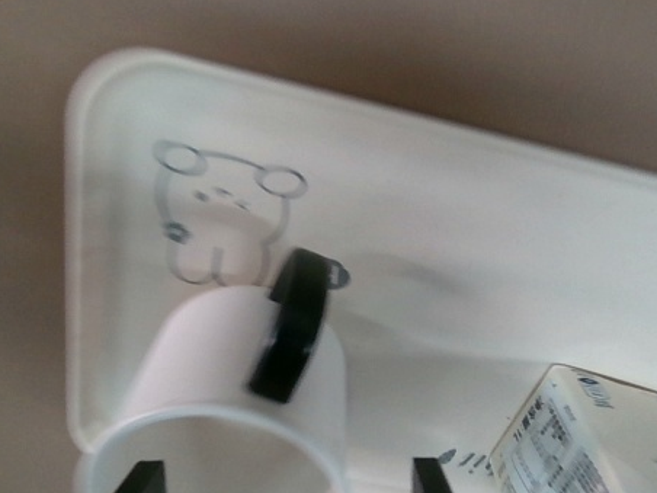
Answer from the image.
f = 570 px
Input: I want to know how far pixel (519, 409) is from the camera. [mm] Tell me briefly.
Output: The photo places pixel (519, 409) at a depth of 278 millimetres.
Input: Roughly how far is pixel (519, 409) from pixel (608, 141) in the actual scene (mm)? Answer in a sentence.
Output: A straight line from pixel (519, 409) to pixel (608, 141) would be 136 millimetres long.
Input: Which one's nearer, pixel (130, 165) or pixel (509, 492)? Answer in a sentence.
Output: Of pixel (130, 165) and pixel (509, 492), nearest the camera position is pixel (130, 165).
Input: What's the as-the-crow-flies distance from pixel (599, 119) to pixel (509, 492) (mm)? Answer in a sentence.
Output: A string stretched from pixel (599, 119) to pixel (509, 492) would measure 174 millimetres.
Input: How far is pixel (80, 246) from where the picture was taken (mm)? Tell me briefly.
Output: From the lens, pixel (80, 246) is about 245 millimetres away.
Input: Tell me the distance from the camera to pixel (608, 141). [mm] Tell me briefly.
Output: The camera is separated from pixel (608, 141) by 221 millimetres.
